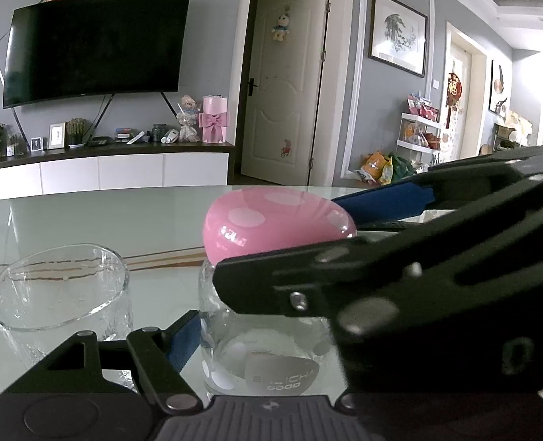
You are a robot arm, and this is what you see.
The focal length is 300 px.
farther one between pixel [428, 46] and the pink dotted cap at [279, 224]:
Pixel [428, 46].
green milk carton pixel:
No green milk carton in view.
